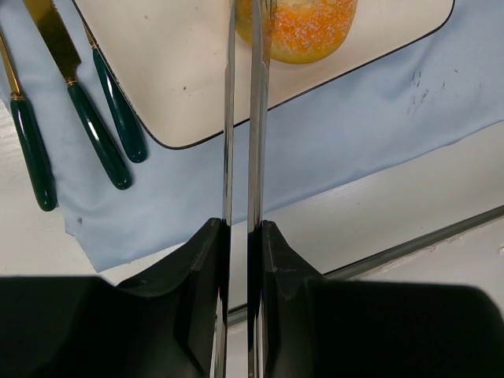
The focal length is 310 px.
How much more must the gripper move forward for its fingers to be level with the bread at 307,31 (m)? 0.116
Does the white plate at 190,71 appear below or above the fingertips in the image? Above
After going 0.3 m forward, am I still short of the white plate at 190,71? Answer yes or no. No
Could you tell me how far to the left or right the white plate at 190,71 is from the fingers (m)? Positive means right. -0.039
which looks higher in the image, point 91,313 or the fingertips The fingertips
